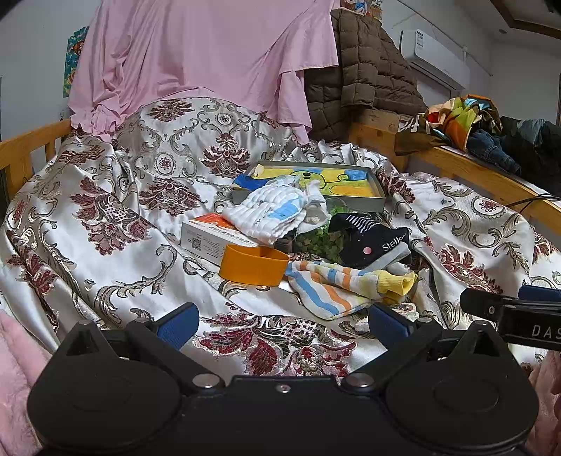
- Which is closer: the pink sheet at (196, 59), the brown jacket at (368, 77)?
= brown jacket
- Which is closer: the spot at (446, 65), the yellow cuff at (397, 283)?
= yellow cuff at (397, 283)
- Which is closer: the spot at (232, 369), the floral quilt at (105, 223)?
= spot at (232, 369)
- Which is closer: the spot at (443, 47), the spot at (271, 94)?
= spot at (271, 94)
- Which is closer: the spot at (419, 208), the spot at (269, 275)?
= spot at (269, 275)
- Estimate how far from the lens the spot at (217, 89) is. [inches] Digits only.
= 41.2
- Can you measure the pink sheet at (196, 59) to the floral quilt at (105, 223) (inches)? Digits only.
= 41.3
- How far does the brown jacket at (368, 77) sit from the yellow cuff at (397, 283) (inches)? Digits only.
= 34.0
